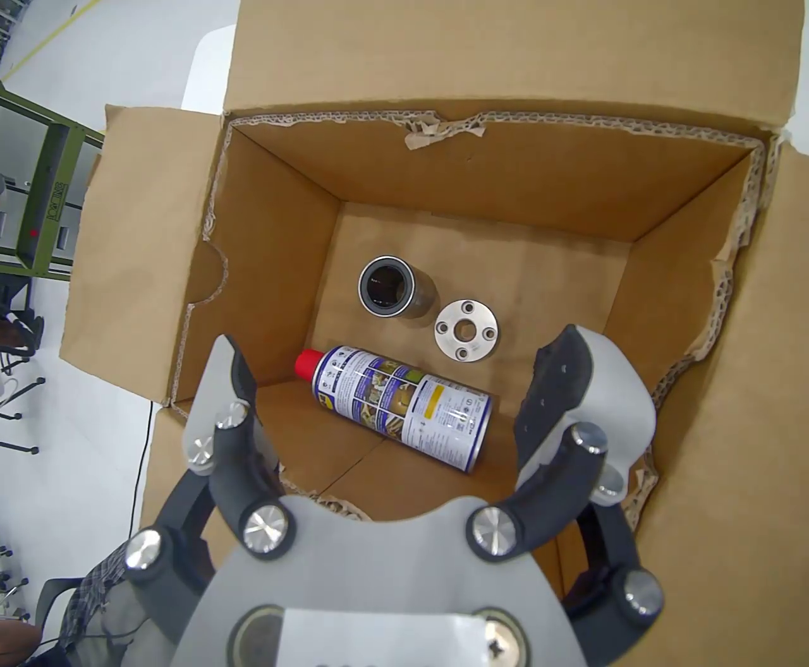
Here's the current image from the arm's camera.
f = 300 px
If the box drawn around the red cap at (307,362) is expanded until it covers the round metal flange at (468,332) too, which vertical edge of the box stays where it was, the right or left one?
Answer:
left
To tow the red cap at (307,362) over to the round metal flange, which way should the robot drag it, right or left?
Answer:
right
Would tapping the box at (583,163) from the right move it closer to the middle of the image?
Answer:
yes
